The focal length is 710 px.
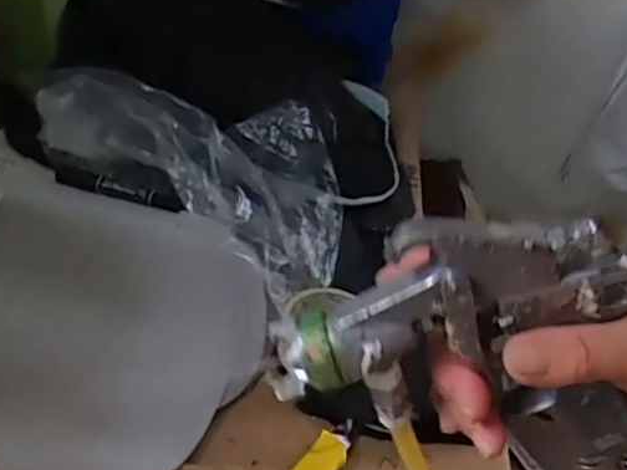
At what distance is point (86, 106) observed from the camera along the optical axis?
741 mm

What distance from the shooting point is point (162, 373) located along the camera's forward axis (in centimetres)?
66.4

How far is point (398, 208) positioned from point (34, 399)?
46.0cm

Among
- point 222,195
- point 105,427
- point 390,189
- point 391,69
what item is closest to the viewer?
point 105,427

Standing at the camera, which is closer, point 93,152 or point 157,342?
point 157,342

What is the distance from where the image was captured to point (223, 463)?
0.60m

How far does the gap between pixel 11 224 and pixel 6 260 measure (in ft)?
0.12

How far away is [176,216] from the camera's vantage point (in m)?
0.73

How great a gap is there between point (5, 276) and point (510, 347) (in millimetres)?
550

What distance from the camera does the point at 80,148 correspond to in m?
0.77

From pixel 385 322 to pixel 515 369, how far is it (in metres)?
0.05

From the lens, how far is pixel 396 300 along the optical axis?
25.6 cm

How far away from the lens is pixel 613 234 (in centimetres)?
140.4

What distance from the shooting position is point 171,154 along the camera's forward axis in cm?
75.0

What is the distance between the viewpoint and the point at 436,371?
0.29 metres

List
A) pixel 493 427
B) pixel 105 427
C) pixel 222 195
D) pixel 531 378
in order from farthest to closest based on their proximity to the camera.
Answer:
pixel 222 195
pixel 105 427
pixel 493 427
pixel 531 378

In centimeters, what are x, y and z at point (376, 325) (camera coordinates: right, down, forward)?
(2.3, 3.3, 26.1)

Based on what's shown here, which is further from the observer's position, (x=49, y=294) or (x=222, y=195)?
(x=222, y=195)

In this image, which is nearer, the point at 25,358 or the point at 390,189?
the point at 25,358

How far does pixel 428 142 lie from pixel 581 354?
1.14 metres

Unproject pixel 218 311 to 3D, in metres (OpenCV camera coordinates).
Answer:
(-0.091, 0.073, 0.676)

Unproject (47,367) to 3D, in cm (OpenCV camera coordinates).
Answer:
(-24.5, 12.2, 65.6)

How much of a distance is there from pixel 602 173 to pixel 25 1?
0.93 meters
